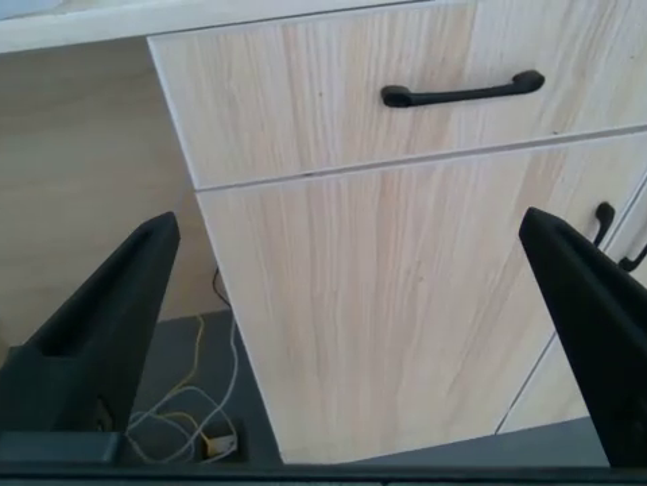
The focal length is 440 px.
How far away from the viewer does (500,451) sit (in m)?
1.020

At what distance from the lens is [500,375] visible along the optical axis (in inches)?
31.45

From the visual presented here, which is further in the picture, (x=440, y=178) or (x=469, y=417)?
(x=469, y=417)

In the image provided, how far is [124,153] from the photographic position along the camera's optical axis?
0.918 meters

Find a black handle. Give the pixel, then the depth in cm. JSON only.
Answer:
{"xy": [464, 92], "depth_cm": 34.8}

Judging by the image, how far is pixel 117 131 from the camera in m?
0.883

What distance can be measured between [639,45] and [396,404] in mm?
642

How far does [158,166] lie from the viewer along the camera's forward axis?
0.955 meters

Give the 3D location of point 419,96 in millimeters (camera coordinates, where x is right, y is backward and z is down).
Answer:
(75, -345, -113)

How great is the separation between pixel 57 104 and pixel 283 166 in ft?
2.219

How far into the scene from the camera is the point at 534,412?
986 mm

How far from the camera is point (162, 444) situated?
3.545 ft

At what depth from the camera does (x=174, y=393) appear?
116.1 cm

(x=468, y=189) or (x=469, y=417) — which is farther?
(x=469, y=417)

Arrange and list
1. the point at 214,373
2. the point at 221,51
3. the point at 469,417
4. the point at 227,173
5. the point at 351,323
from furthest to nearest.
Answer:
1. the point at 214,373
2. the point at 469,417
3. the point at 351,323
4. the point at 227,173
5. the point at 221,51

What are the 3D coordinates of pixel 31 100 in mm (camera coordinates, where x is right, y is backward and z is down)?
(-541, -813, -264)

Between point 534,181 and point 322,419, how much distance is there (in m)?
0.550
